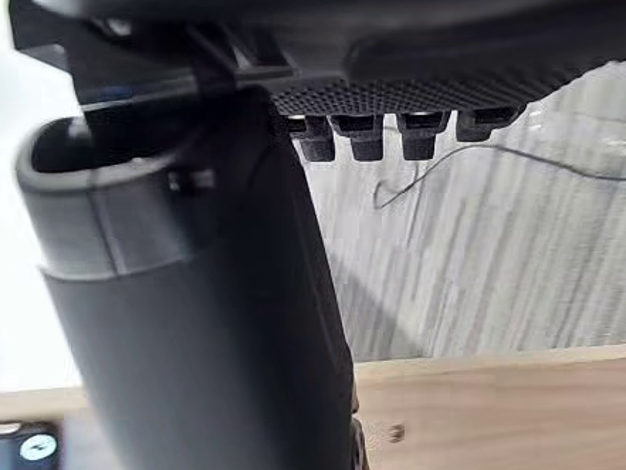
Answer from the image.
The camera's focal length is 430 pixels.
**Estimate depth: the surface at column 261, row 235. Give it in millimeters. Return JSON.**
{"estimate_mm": 53}

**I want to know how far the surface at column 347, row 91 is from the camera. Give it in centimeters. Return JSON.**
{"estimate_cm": 6.5}

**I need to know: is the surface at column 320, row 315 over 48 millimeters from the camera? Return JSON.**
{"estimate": true}

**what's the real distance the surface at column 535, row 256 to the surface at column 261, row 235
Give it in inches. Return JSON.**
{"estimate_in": 40.9}

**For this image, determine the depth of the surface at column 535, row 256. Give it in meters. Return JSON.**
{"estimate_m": 0.948}

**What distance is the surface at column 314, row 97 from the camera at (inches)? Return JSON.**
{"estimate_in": 2.7}

